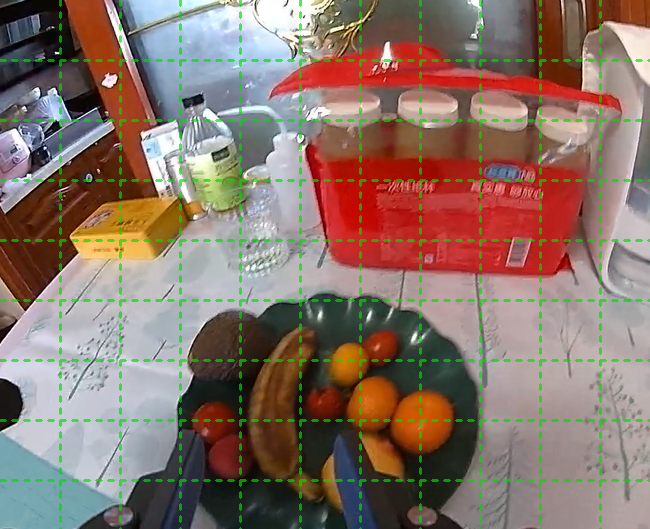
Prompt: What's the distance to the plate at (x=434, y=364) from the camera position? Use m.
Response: about 0.314 m

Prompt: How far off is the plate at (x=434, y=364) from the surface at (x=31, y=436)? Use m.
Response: about 0.418 m

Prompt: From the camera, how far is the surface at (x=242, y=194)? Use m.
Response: about 0.556 m

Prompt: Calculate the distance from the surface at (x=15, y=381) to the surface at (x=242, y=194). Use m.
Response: about 0.410 m

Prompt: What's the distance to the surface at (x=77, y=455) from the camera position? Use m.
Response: about 0.283 m

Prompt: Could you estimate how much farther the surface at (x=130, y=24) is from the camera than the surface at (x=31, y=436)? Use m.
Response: about 0.206 m

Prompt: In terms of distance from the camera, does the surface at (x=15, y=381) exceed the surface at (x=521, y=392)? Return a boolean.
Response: true

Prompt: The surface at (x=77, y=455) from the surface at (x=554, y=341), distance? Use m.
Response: about 0.480 m

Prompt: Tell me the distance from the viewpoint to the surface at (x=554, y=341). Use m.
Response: about 0.334 m

